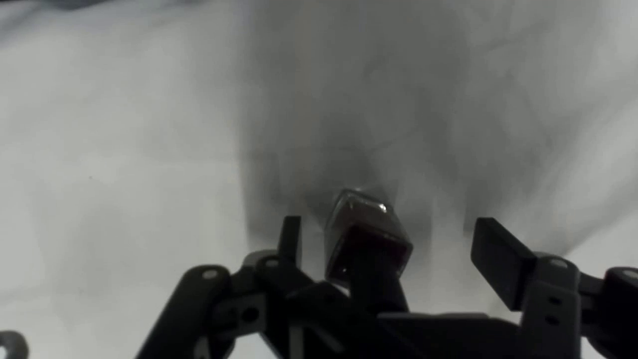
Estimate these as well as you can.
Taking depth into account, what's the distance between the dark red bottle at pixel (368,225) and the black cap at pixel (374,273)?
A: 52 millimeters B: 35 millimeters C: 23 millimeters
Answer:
C: 23 millimeters
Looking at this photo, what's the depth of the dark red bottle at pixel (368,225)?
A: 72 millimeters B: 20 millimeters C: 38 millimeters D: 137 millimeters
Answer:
D: 137 millimeters
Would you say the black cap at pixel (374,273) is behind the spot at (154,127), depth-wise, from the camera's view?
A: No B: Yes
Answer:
A: No
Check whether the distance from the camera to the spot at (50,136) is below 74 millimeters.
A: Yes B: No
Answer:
B: No
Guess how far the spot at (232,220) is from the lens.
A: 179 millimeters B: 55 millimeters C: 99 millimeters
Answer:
A: 179 millimeters
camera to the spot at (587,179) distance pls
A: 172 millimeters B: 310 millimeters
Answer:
A: 172 millimeters
